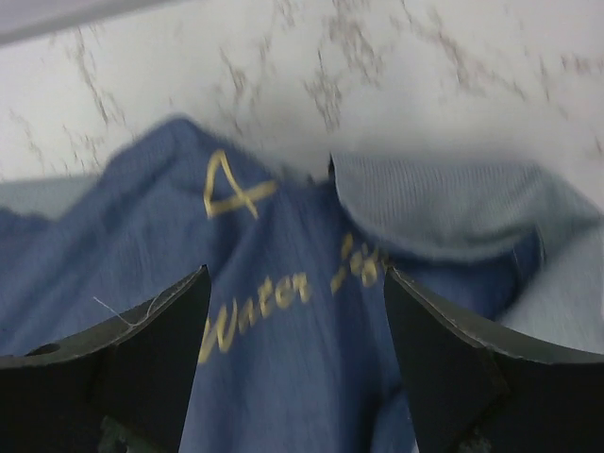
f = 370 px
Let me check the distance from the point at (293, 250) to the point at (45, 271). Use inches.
7.4 inches

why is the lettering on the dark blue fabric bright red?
it isn't red, the lettering on the blue fabric is a pale yellowish color.

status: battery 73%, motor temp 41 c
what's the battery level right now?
the battery is at 73%.

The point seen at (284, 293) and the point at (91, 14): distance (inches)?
14.1 inches

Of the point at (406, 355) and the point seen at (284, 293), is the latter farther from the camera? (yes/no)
yes

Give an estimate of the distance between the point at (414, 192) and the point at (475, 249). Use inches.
1.9 inches

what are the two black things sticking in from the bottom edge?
those look like the fingers of the gripper.

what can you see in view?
dark blue fabric with lettering, grayish fabric, a pale surface, black gripper fingers

